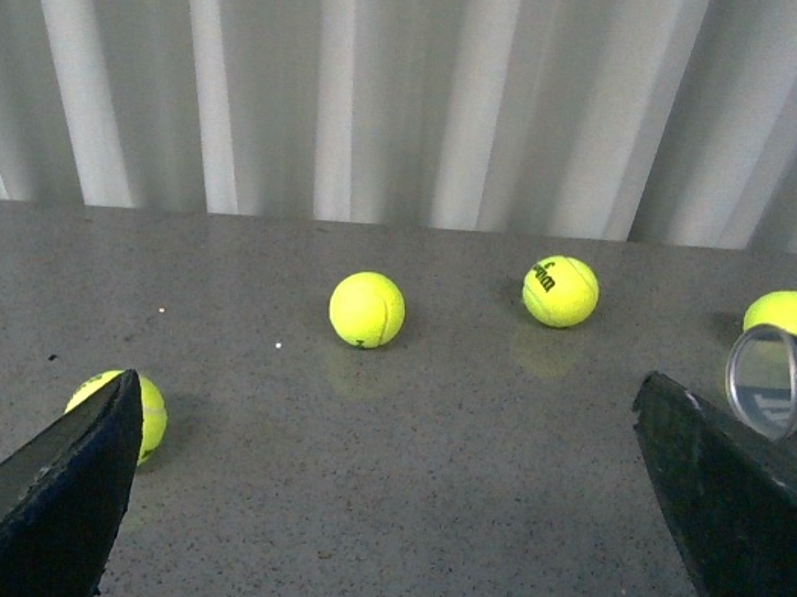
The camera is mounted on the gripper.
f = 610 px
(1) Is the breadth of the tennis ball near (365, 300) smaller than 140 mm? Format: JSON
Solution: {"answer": true}
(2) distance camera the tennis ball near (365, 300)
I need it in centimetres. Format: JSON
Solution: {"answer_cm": 52.3}
